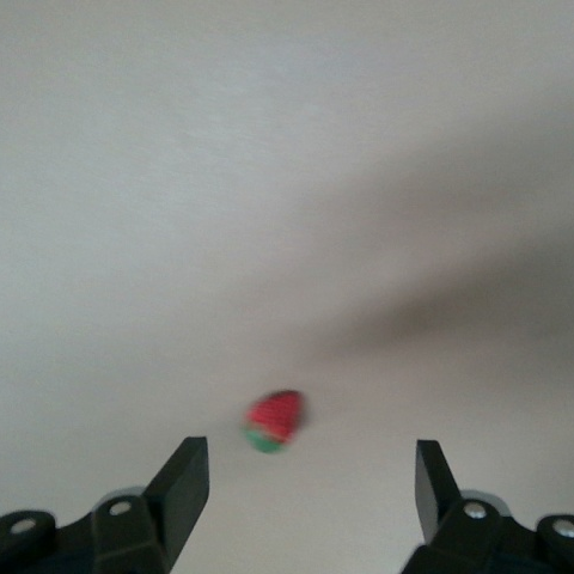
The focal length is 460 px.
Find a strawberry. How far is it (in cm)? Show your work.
Position in the image: (274, 421)
Edge pixels: (252, 404), (296, 432)
Span in the image = sqrt((296 - 252)^2 + (432 - 404)^2) = 52 px
Physical span: about 3.4 cm
Distance = focal length * physical span / span in the image = 460 * 3.4 / 52 = 30.1 cm
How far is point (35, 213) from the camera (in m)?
0.273
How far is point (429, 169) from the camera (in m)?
0.253
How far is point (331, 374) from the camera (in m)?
0.291
